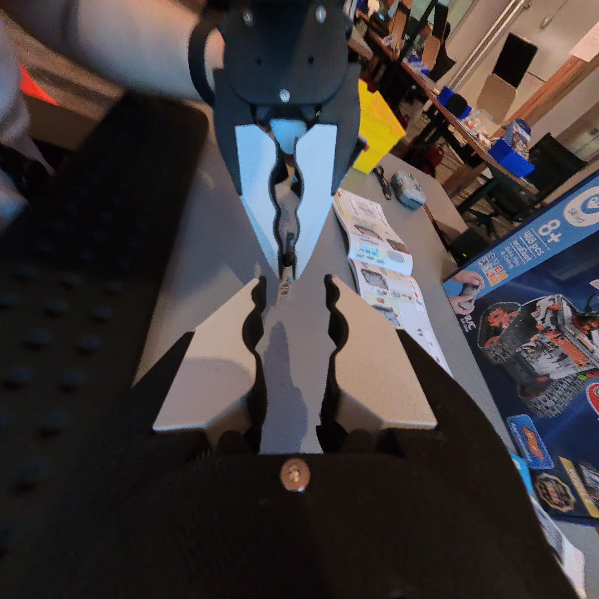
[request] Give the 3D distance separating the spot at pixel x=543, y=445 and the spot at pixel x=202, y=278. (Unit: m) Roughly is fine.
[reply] 0.41
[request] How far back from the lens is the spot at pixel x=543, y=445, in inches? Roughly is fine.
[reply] 11
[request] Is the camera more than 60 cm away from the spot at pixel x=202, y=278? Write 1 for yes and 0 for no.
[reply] 0
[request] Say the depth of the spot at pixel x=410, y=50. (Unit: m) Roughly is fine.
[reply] 3.21
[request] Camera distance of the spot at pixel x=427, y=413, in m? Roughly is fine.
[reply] 0.07
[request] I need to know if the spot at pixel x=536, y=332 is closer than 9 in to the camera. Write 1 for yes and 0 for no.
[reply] 0
